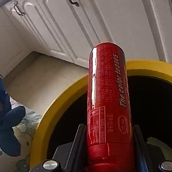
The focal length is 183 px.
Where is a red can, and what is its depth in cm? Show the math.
Location: (108, 110)
Endpoints: (87, 110), (130, 110)
Size in the image = 130 - 87 = 43 px
Real size: about 2.6 cm
Depth = focal length * real size / size in the image = 183 * 2.6 / 43 = 11.1 cm
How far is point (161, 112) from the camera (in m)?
0.336
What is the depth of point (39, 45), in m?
1.522
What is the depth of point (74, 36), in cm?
95.6
